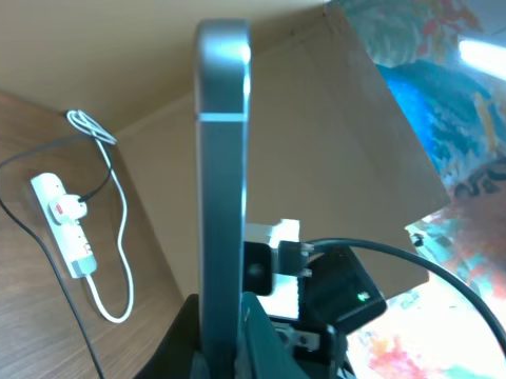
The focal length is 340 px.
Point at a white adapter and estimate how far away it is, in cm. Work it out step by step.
Position in the image: (63, 210)
Edges: (49, 173), (91, 272)
Size in pixels = √((91 - 49)² + (272 - 173)²) = 108 px
Actual size ≈ 20.2 cm
Distance from the camera = focal length · actual size / size in pixels = 340 · 20.2 / 108 = 63.6 cm
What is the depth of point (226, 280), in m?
0.068
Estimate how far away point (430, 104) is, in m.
2.191
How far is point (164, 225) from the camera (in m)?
1.034
